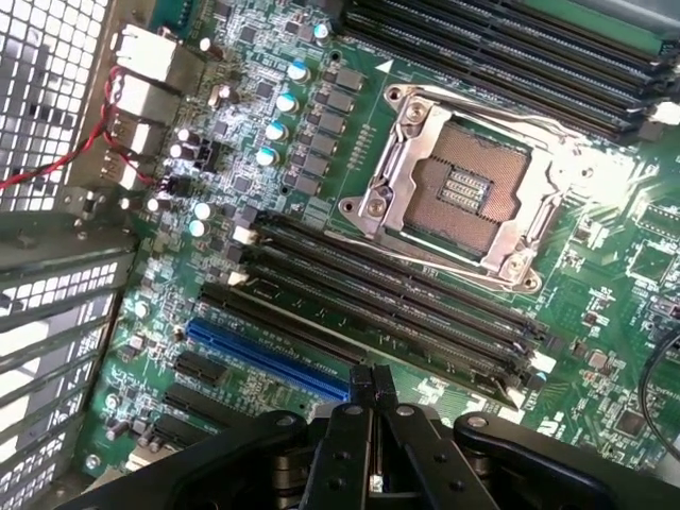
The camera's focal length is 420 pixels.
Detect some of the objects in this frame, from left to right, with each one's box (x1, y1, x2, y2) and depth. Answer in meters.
black cable: [0, 74, 120, 185]; 0.172 m
green motherboard: [76, 0, 680, 476]; 0.190 m
black cable: [103, 130, 142, 162]; 0.196 m
black cable: [638, 328, 680, 462]; 0.172 m

